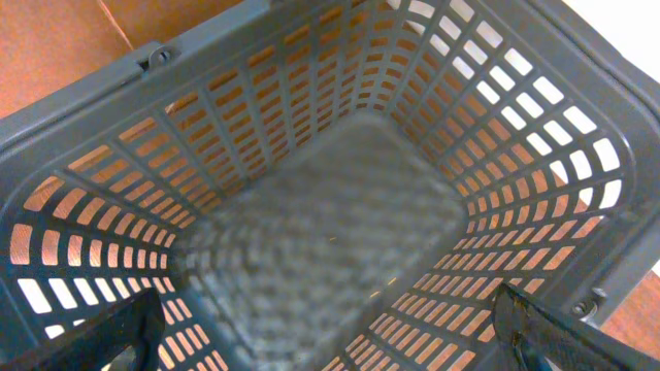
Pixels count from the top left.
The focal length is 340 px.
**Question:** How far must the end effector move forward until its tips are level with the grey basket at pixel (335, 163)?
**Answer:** 365 mm

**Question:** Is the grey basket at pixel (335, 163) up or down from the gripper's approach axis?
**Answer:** down

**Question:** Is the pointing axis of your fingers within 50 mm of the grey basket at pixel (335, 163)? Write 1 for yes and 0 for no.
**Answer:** 0

